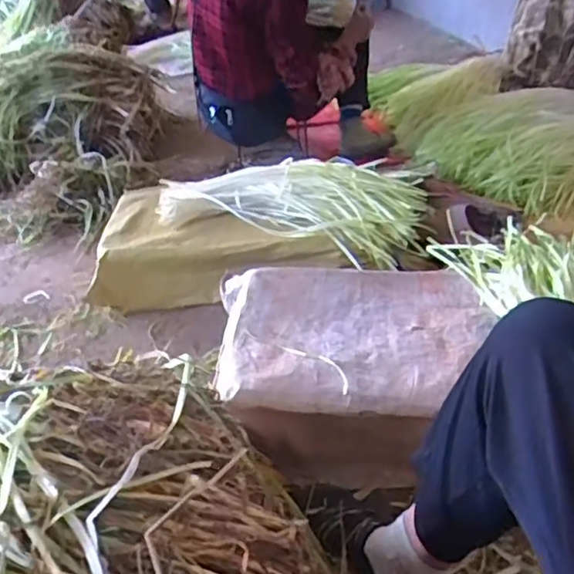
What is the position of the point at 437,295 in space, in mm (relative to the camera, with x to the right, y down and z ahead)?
(276, 15, 1125)

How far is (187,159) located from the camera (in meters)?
2.016

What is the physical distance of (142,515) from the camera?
55.0cm

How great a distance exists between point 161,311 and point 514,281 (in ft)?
2.459

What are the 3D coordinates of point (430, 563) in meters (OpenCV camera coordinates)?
(0.169, 0.328, 0.726)

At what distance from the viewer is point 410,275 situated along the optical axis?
1.164 meters

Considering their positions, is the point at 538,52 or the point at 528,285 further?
the point at 538,52

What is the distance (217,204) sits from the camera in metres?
1.394

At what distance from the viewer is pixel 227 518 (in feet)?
1.879

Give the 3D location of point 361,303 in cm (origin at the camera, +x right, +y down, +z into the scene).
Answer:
(13.4, 3.0, 110.3)

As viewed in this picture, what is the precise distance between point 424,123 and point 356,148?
37.4 centimetres

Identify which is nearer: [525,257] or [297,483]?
[297,483]

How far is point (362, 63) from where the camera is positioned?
153.6 centimetres

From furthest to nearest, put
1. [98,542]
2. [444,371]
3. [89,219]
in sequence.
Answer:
[89,219], [444,371], [98,542]

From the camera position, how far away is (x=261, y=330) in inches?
40.66

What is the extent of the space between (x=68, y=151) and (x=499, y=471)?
5.229ft

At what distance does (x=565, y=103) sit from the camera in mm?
1903

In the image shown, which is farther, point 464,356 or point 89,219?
point 89,219

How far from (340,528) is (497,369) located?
41.0cm

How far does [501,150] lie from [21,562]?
1664 mm

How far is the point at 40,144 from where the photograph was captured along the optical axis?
1886 mm

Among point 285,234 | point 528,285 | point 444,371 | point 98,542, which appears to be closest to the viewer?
point 98,542

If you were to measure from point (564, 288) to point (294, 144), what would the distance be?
1221 mm
